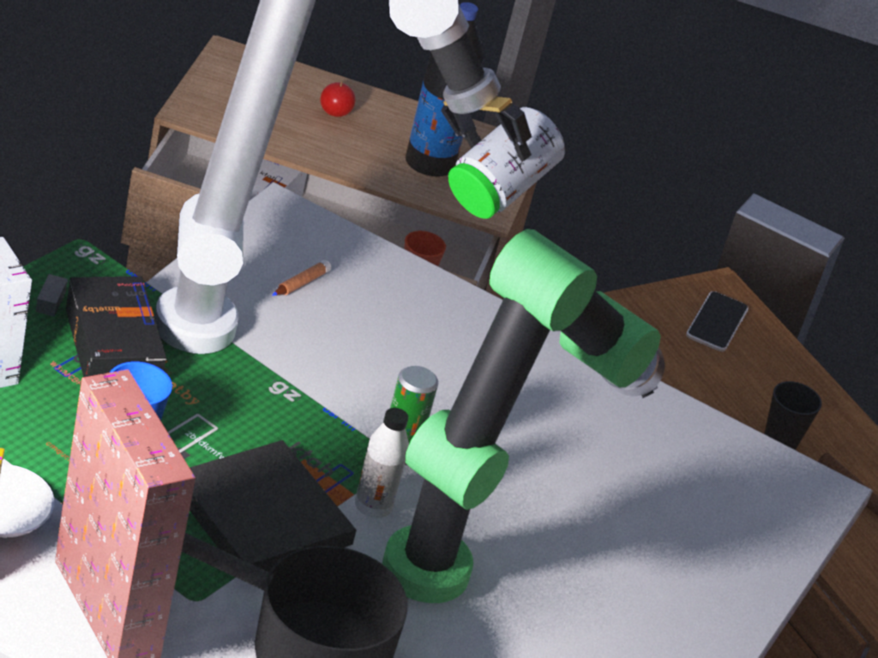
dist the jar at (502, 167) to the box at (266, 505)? That's roughly 0.53 m.
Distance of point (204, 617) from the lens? 2.88 m or so.
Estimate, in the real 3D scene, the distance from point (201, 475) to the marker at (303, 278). Around 0.47 m.
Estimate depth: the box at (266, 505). The depth is 3.01 m.
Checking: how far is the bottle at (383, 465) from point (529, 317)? Approximately 0.35 m.
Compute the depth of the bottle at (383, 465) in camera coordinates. 3.02 m, roughly.
